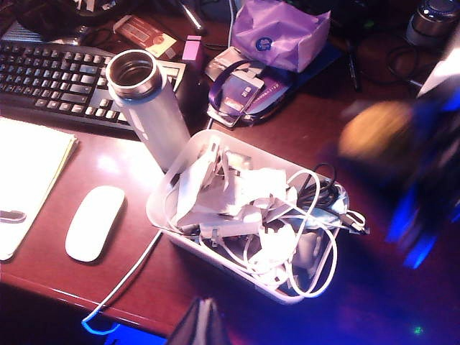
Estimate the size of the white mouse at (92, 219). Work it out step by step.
Actual span: about 11.5 cm
Edges: (76, 258), (108, 185)
Apparent span = sqrt((108 - 76)^2 + (258 - 185)^2) = 80 px
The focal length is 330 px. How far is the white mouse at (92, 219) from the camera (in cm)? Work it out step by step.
Depth = focal length * actual span / apparent span = 330 * 11.5 / 80 = 47.4 cm
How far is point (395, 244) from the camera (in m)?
0.44
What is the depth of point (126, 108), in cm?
36.8
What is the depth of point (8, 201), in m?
0.52
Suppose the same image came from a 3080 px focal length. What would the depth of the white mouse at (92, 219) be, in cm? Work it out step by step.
Depth = focal length * actual span / apparent span = 3080 * 11.5 / 80 = 442.8 cm
